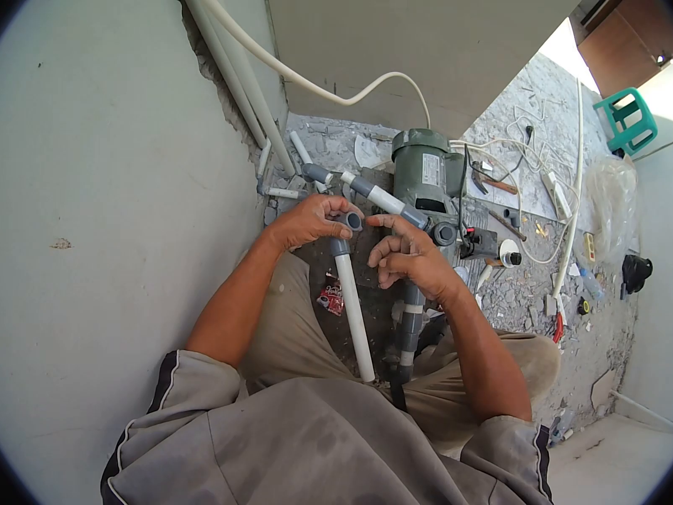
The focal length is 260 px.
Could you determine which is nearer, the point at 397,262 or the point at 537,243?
the point at 397,262

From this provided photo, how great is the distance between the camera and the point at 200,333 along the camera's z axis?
32.2 centimetres

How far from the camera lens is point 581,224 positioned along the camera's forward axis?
0.767m

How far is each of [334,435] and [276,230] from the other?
297mm

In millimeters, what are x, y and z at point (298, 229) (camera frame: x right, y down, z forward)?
(-59, -36, 398)

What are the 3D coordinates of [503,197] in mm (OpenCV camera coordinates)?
(615, -199, 795)

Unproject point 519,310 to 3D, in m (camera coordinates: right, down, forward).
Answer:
(0.668, 0.218, 0.757)

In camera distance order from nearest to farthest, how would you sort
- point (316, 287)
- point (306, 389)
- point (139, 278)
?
point (139, 278) < point (306, 389) < point (316, 287)

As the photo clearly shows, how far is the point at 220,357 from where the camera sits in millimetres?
318

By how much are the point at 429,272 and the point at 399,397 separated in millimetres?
278

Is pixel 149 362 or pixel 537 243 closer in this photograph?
pixel 149 362

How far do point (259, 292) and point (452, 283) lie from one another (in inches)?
11.09

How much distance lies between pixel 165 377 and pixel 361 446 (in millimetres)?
249

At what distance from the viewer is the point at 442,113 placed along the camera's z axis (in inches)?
27.27

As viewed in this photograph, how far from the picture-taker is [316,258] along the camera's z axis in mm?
793

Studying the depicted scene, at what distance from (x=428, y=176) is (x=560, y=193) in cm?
71.8

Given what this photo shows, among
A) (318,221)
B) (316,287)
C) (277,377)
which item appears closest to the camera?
(318,221)

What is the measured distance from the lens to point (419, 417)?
39.2cm

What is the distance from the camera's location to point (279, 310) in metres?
0.509

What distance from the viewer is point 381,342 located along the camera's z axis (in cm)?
75.3

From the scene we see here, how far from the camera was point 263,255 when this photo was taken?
15.31 inches

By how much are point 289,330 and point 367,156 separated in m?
0.578
